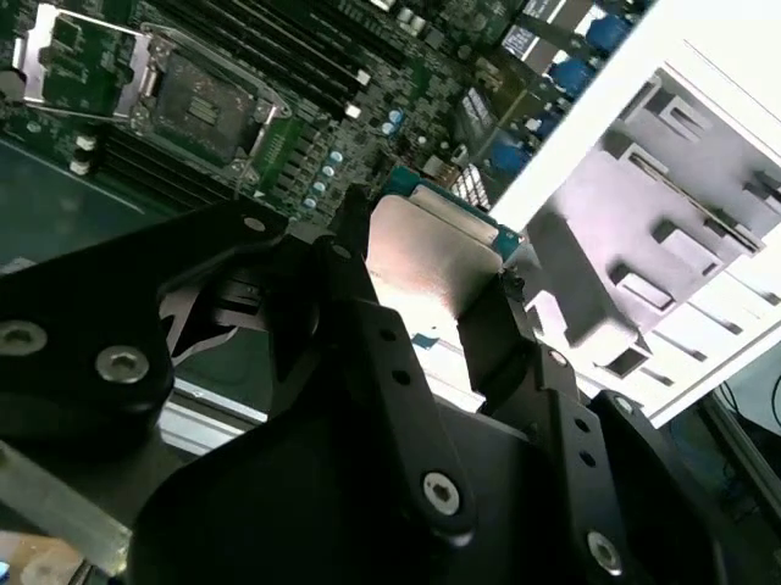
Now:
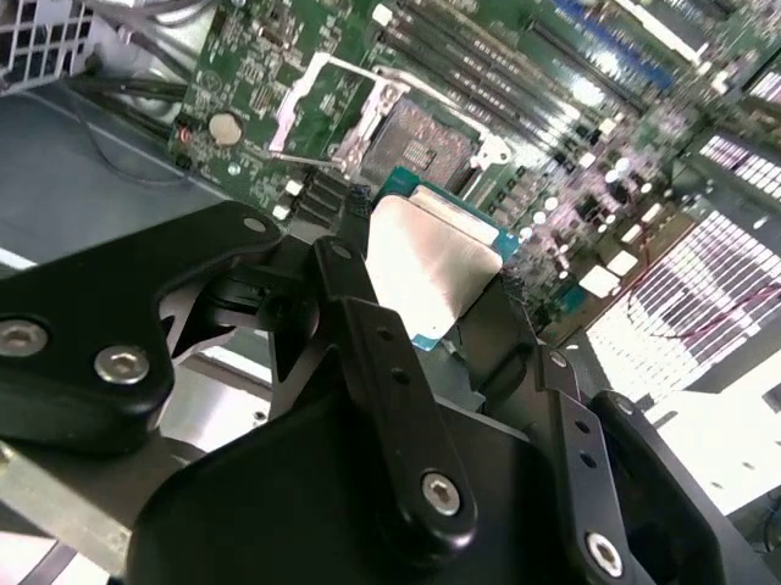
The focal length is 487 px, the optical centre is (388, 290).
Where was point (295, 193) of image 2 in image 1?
[88, 148]
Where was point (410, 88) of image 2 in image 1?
[178, 44]
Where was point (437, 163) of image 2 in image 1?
[223, 119]
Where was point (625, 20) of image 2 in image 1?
out of view
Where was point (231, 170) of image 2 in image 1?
[31, 127]
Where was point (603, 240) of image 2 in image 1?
hidden
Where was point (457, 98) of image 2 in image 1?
[226, 53]
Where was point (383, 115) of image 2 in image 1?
[160, 71]
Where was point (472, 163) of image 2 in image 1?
[257, 119]
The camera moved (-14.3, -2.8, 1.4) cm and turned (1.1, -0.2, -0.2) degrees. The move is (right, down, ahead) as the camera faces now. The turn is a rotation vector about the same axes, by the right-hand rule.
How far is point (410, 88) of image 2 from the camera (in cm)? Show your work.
Match in image 1: (178, 44)
Lens distortion: small
Corrected for the turn = (178, 44) rotated by (-1.1, 0.2, 0.2) degrees = (183, 55)
Shift in x = 183 - 410 = -227 px
Pixels from centre = 183 - 388 = -205 px
Depth = (focal length * move right - pixels from centre * move ahead) / shift = (487 * (-14.3) - (-205) * 1.4) / (-227) = (-6964.1 - (-287)) / (-227) = -6677.1 / (-227) = 29.4 cm
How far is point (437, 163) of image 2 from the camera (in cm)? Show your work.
Match in image 1: (223, 119)
Lens distortion: small
Corrected for the turn = (223, 119) rotated by (-1.1, 0.2, 0.2) degrees = (227, 129)
Shift in x = 227 - 437 = -210 px
Pixels from centre = 227 - 388 = -161 px
Depth = (focal length * move right - pixels from centre * move ahead) / shift = (487 * (-14.3) - (-161) * 1.4) / (-210) = (-6964.1 - (-225.4)) / (-210) = -6738.7 / (-210) = 32.1 cm
